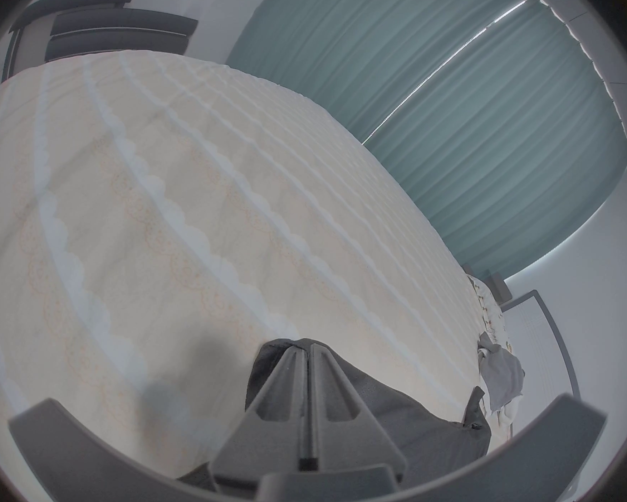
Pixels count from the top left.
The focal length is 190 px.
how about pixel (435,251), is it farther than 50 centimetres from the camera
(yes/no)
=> Yes
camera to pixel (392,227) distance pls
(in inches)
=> Maybe 15.6 inches.
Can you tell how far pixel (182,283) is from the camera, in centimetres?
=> It's 9.4 centimetres away.
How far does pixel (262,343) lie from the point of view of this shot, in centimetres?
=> 10.7 centimetres, roughly.
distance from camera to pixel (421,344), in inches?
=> 8.9 inches or so.
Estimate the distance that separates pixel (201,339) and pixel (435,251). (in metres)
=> It comes to 0.762 metres.
